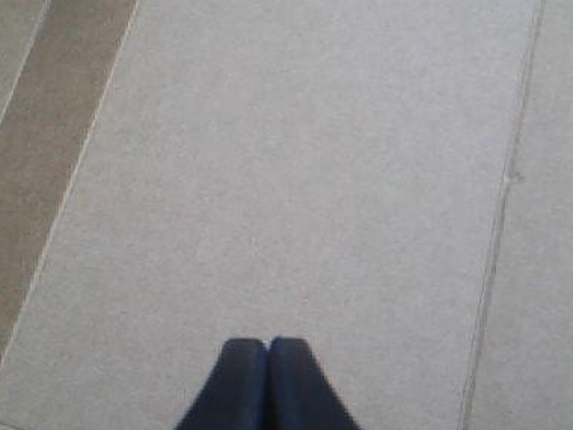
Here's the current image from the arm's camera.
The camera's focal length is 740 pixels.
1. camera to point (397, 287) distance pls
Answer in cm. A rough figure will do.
around 31 cm
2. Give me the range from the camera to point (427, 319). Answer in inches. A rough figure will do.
around 12 in
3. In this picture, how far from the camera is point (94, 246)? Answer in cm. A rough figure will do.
around 36 cm
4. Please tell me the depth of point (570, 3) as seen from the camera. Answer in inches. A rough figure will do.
around 13 in
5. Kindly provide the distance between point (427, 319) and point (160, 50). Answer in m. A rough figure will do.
around 0.20 m
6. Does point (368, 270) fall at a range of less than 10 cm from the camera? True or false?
false
